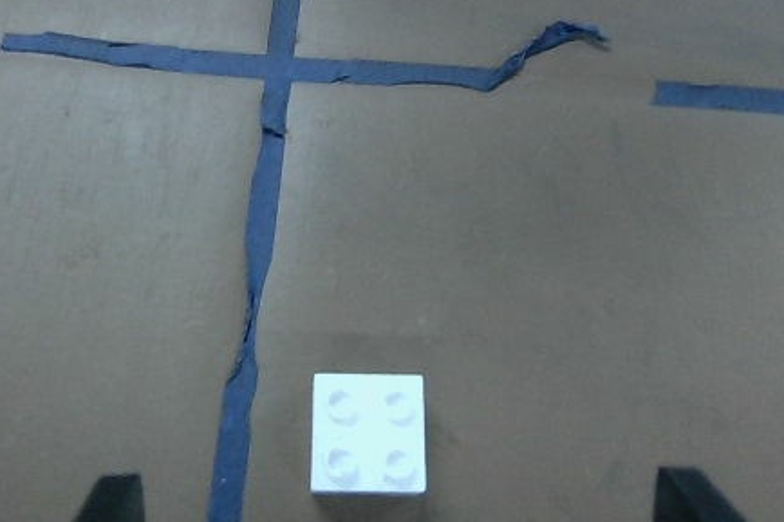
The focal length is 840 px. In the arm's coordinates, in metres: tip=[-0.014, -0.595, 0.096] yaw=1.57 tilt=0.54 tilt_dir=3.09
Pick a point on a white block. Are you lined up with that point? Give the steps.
White block: pixel (367, 414)
Where the gripper would land: (367, 520)
Error right in the image ~ -0.001 m
Error up in the image ~ 0.027 m
Image right, in the arm's axes = (cos(yaw), sin(yaw)) = (cos(1.57), sin(1.57)) = (0.001, 1.000)
Image up, in the arm's axes = (-sin(yaw), cos(yaw)) = (-1.000, 0.001)
Move = error right * image right + error up * image up = -0.001 * (0.001, 1.000) + 0.027 * (-1.000, 0.001) = (-0.027, -0.001) m
Target = tip + move = (-0.014, -0.595) + (-0.027, -0.001) = (-0.041, -0.596) m
Distance to move = sqrt((-0.027)**2 + (-0.001)**2) = 0.027 m
Lined up (within 0.02 m)? 0.027 >= 0.02, so no
